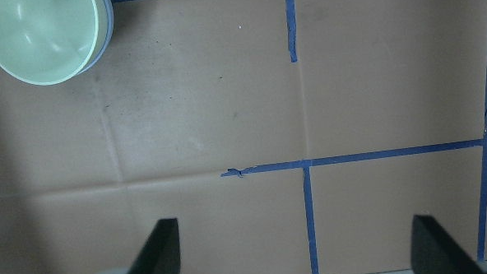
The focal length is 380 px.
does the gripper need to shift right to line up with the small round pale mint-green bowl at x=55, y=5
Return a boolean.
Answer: False
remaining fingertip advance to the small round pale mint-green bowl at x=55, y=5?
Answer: ~28.3 centimetres.
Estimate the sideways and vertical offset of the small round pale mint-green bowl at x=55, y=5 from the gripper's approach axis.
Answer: Left 25.0 centimetres, up 12.6 centimetres.
